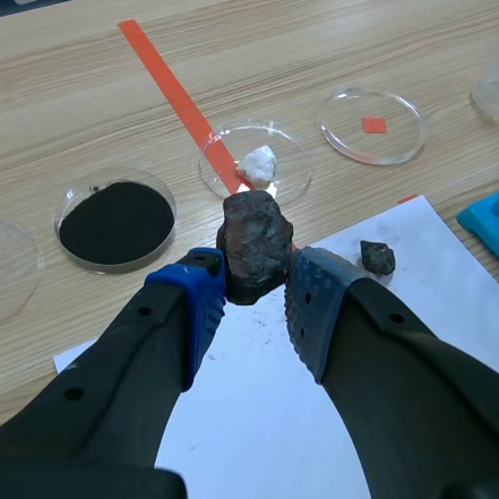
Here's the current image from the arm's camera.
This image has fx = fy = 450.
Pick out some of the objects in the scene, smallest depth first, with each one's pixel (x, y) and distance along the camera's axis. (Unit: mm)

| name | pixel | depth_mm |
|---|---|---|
| black powder | [122, 222] | 323 |
| clear petri dish | [114, 220] | 325 |
| white rock | [258, 166] | 346 |
| clear petri dish | [292, 174] | 359 |
| clear petri dish | [372, 127] | 391 |

